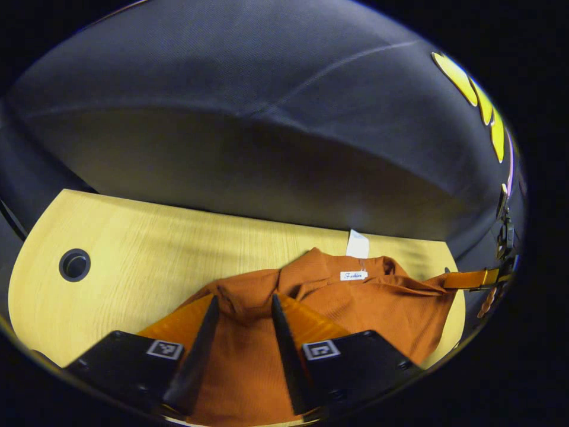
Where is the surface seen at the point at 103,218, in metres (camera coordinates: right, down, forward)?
(-0.224, 0.006, 0.157)

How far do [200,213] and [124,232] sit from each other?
0.331 feet

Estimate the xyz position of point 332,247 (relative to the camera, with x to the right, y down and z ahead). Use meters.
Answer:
(0.068, 0.053, 0.255)

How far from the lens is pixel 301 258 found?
0.715 feet

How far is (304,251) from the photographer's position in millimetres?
234

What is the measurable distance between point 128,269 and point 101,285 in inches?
1.64

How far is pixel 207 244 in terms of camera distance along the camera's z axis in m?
0.19

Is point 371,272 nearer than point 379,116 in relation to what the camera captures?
No

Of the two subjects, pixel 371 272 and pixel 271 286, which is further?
pixel 371 272

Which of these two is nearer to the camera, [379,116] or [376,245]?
[379,116]

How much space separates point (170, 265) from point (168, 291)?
31 millimetres

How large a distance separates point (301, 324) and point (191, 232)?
16.4 cm

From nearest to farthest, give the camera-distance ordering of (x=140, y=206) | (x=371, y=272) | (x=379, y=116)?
(x=379, y=116), (x=140, y=206), (x=371, y=272)

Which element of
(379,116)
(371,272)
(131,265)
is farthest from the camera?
(371,272)

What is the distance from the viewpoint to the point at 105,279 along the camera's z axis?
11.8 cm

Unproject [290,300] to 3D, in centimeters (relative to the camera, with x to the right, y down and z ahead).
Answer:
(0.7, 7.6, 13.2)

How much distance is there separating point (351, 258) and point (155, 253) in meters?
0.24

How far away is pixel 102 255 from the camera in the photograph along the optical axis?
130 millimetres

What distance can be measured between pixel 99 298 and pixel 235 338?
0.485 feet

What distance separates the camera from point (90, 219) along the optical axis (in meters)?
0.15

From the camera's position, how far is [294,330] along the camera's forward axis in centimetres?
8.4

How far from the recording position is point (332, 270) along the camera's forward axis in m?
0.22

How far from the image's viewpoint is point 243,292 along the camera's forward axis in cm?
16.8
